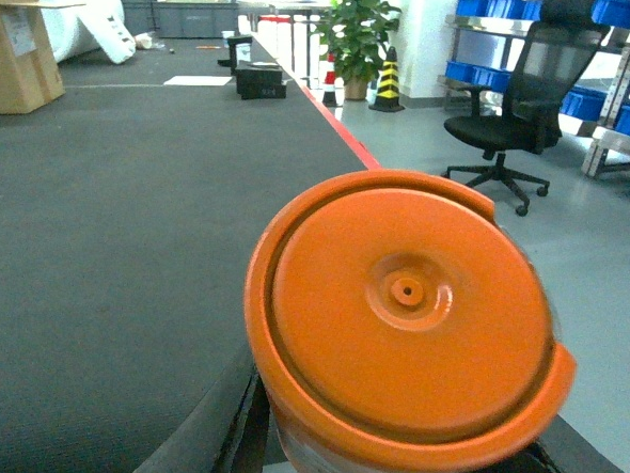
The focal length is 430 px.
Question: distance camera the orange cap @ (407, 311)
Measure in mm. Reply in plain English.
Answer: Relative to the camera, the orange cap @ (407, 311) sits at a depth of 64 mm.

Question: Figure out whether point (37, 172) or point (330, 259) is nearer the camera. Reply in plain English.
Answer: Of point (330, 259) and point (37, 172), the camera is closer to point (330, 259).

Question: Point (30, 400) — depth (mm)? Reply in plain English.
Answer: By my estimate, point (30, 400) is 344 mm from the camera.

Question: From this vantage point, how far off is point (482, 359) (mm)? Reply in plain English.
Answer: Measured from the camera, point (482, 359) is 63 mm away.

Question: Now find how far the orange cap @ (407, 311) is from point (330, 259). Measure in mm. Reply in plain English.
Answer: The distance separating point (330, 259) and the orange cap @ (407, 311) is roughly 14 mm.

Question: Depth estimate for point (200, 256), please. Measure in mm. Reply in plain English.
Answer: The range from the camera to point (200, 256) is 531 mm.

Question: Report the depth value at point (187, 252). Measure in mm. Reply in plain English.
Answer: The camera's distance to point (187, 252) comes out to 540 mm.

